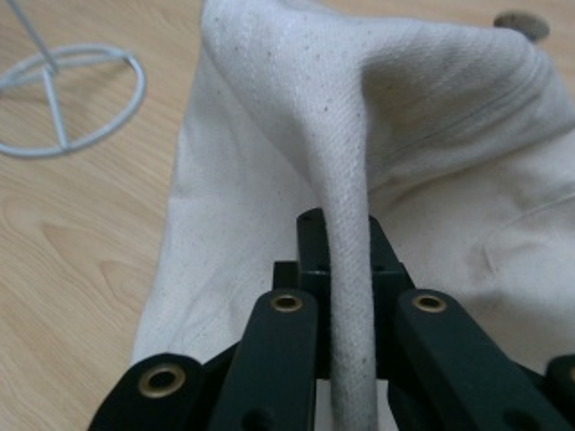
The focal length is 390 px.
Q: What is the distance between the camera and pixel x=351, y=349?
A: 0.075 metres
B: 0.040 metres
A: A
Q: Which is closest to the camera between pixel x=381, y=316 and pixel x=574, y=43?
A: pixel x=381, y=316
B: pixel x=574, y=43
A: A
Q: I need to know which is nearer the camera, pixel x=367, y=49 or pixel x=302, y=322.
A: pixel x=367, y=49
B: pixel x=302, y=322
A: B
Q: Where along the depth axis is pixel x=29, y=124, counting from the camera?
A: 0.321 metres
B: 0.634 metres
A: A
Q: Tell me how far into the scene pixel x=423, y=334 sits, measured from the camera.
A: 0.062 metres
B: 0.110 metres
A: A
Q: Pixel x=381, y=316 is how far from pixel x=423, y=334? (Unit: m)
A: 0.017 metres
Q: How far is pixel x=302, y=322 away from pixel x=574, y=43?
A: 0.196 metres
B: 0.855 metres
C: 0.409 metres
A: C
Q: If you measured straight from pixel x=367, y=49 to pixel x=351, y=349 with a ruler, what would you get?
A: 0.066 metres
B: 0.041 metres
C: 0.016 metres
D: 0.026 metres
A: A
